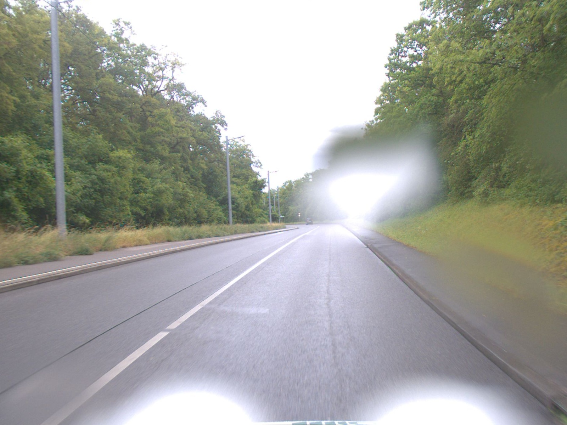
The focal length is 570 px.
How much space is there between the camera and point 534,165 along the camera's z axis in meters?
22.2

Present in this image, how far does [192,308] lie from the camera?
9.08 meters

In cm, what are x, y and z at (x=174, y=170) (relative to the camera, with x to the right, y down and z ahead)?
(-1006, -373, 5323)

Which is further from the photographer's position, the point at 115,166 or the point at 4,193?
the point at 115,166

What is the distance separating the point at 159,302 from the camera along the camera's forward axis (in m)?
9.52

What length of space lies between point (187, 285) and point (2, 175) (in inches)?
523

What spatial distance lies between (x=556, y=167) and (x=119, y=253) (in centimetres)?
1549

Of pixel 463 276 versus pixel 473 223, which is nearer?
pixel 463 276

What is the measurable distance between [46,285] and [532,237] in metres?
12.9

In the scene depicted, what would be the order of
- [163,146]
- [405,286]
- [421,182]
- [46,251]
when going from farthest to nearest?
[163,146], [421,182], [46,251], [405,286]

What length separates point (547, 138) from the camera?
1918 cm

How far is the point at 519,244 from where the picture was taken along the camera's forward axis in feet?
54.6

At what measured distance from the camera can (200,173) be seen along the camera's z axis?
6707 cm

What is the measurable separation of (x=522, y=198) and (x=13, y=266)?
1793cm

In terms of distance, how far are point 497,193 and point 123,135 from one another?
2528 cm

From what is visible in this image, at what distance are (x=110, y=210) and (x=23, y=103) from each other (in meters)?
7.90

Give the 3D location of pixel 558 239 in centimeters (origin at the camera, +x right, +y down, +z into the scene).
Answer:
(727, 70, 1485)

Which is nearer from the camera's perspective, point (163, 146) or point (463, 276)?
point (463, 276)

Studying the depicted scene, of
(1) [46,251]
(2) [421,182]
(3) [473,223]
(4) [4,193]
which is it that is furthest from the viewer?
(2) [421,182]

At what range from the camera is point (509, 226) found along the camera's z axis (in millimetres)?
19726

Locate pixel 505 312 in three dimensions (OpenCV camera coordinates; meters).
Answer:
(3.09, 1.33, 7.86)

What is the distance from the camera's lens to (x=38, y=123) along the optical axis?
2983cm

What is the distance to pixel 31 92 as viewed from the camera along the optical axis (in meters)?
32.2
